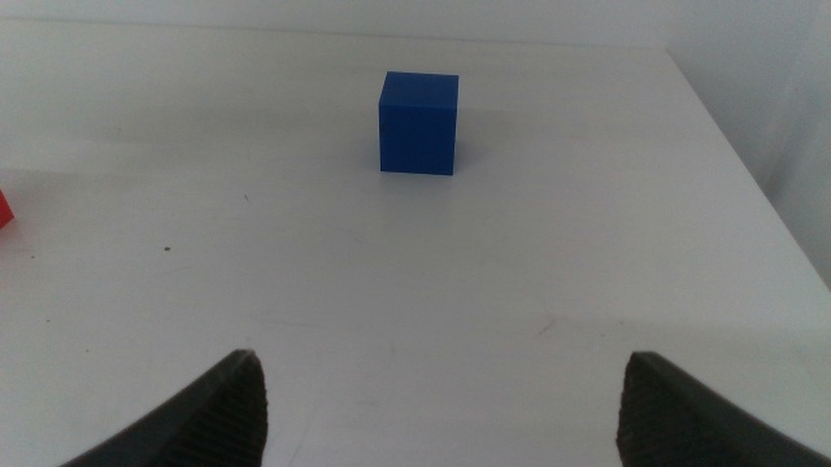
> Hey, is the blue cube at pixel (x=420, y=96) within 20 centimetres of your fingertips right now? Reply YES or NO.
NO
